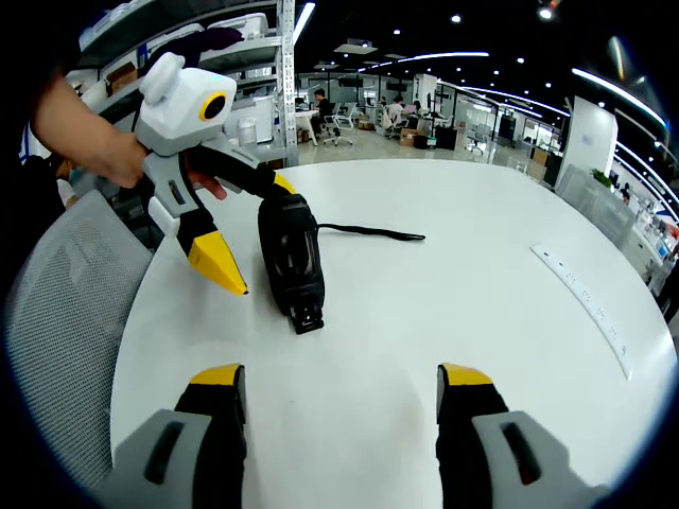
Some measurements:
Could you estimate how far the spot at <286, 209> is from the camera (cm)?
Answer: 16.5 centimeters
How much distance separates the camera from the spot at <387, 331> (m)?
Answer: 0.179 meters
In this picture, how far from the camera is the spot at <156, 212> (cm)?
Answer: 11.0 centimeters
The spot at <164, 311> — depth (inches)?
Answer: 7.3 inches
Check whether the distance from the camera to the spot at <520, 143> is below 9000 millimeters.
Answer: yes
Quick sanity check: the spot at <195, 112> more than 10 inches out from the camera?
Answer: no
